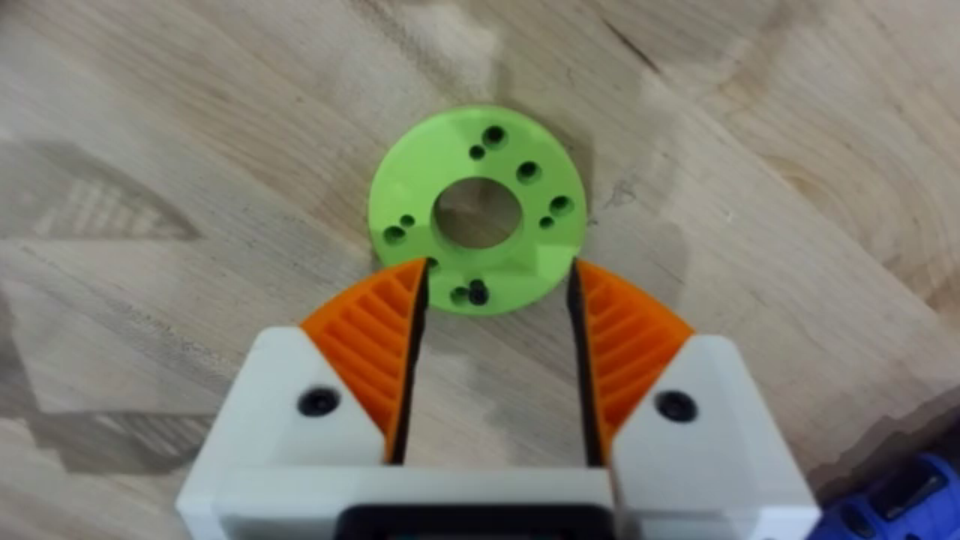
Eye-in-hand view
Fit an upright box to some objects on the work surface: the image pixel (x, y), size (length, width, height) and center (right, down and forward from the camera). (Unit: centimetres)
- green plastic disc: [506, 146], [8.8, 8.4, 2.1], [0.1, -2.6, 23.5] cm

